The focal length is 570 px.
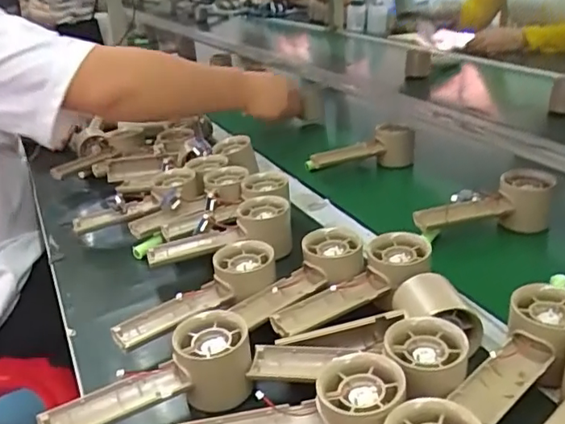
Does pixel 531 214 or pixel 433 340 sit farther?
pixel 531 214

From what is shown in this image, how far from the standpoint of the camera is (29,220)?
3.128 feet

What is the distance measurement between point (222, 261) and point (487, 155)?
525 millimetres

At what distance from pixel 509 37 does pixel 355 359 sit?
141.5 centimetres

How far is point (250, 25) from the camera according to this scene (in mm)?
2680

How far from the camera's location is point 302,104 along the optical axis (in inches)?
40.70

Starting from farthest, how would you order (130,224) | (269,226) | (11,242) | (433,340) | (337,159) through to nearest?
1. (11,242)
2. (337,159)
3. (130,224)
4. (269,226)
5. (433,340)

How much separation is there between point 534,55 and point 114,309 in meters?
1.494

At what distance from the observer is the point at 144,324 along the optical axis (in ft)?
1.637

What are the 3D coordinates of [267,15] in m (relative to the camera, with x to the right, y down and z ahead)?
(-0.069, -0.885, 2.563)

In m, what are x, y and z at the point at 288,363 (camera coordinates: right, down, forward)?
(0.004, 0.117, 0.440)

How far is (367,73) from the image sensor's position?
2258 millimetres

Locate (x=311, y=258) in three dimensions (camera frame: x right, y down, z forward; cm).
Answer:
(2.7, 4.3, 53.1)

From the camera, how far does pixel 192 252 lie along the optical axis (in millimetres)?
587

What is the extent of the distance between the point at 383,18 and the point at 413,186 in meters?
1.346

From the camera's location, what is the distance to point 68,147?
3.504 feet

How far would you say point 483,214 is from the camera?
63.2 cm

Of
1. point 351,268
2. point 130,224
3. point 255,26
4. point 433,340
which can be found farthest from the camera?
point 255,26

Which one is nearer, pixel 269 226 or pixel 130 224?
pixel 269 226

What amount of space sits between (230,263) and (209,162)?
0.269 meters

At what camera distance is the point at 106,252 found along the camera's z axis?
2.293 feet

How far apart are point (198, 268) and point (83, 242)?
19.6 cm

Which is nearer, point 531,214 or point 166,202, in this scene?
point 531,214
